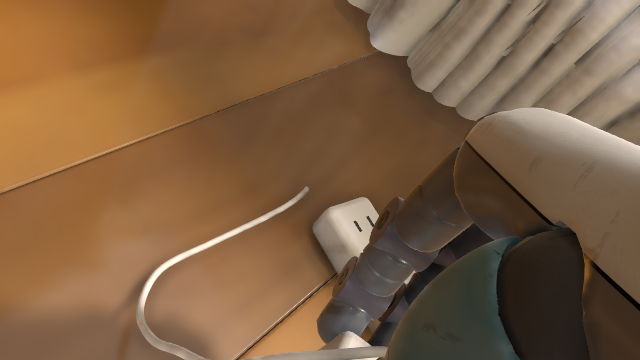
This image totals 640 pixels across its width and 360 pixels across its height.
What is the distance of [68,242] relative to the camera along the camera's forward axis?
10.55 inches

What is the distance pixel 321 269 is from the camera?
0.34m

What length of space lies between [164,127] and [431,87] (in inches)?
10.18

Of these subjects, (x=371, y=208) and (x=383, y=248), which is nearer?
(x=383, y=248)

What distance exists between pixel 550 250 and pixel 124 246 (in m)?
0.24

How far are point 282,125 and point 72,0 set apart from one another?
17.0 cm

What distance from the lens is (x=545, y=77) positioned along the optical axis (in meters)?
0.43

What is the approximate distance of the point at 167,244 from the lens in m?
0.29

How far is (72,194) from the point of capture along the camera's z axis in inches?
11.18

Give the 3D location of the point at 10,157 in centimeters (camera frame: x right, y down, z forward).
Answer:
(-16.5, -1.2, 27.9)

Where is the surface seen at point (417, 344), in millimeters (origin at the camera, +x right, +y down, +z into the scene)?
(19, 33, 104)

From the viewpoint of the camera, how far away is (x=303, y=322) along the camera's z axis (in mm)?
307

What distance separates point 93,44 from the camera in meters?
0.35

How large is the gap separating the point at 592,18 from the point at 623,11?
0.02m

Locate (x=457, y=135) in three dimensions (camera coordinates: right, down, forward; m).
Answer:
(0.133, -0.043, 0.507)

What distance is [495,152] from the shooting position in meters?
0.13

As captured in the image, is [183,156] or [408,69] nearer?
[183,156]

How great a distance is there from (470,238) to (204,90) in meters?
0.24

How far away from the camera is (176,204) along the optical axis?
1.022 feet

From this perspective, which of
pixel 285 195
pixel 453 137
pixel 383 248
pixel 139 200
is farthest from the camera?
pixel 453 137

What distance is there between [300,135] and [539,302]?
320 mm

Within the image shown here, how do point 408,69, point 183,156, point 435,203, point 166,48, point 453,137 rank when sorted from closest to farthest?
point 435,203 < point 183,156 < point 166,48 < point 453,137 < point 408,69
